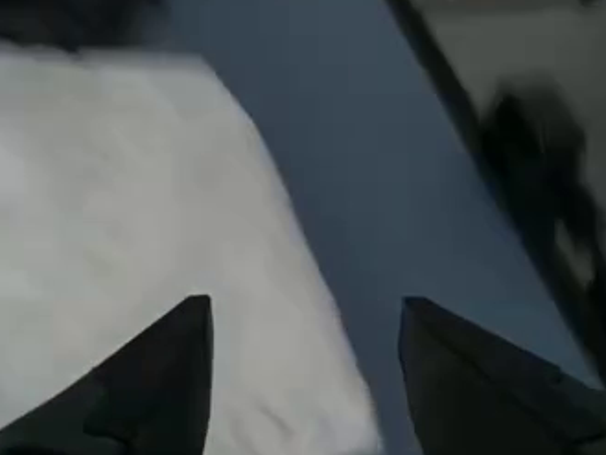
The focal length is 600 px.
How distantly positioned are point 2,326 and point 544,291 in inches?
9.89

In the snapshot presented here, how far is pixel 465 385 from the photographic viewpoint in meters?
0.08

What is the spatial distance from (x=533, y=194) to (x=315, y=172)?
11.5 cm

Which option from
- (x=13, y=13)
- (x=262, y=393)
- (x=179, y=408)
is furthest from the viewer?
(x=13, y=13)

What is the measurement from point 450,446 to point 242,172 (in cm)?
20.6

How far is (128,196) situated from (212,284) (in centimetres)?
5.7

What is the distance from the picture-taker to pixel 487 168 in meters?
0.35

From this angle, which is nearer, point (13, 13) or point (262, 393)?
point (262, 393)

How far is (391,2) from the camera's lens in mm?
422

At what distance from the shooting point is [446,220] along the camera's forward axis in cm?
32.4

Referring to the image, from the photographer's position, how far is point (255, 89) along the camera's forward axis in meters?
0.36

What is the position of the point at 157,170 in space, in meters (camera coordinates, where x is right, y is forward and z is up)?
(-0.067, 0.269, 0.026)

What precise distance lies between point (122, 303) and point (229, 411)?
2.39 inches

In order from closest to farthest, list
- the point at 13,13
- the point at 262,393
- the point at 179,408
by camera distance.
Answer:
the point at 179,408 → the point at 262,393 → the point at 13,13

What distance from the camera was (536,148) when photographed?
12.61 inches

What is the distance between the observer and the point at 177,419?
76 millimetres

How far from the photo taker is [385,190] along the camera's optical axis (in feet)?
1.08

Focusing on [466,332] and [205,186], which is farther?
[205,186]

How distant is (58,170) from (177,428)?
0.21 metres

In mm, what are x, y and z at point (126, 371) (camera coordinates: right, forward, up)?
(-22, 73, -18)

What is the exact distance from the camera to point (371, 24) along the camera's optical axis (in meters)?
0.41

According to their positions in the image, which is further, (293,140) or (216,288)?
(293,140)

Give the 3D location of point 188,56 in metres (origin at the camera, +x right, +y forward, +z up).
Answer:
(-0.072, 0.370, 0.108)
